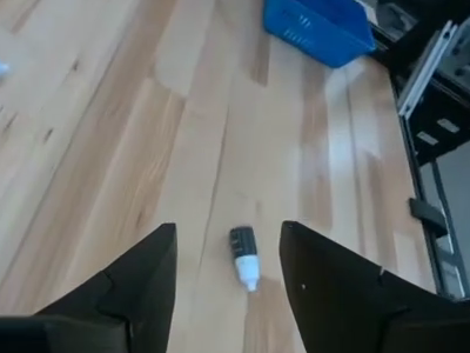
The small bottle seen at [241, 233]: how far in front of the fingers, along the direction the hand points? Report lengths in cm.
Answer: About 17.0 cm
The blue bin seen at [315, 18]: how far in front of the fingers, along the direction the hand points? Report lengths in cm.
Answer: About 41.7 cm
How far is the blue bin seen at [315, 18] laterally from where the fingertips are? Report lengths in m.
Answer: 0.135 m to the right
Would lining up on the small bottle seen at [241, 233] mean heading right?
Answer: Yep
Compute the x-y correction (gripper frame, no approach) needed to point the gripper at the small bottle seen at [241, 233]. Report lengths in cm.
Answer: 2.3 cm to the right, 9.4 cm down
